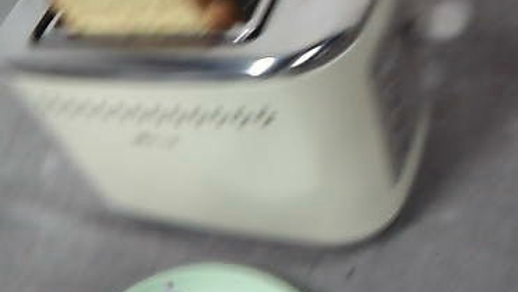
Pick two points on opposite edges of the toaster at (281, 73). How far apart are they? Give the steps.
Real size ≈ 24.7 cm
Opposite edges: (32, 112), (416, 53)
Size in the image = √((416 − 32)² + (112 − 53)²) = 389 px
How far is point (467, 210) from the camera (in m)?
0.42
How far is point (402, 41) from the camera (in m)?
0.35
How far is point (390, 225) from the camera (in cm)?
43.5
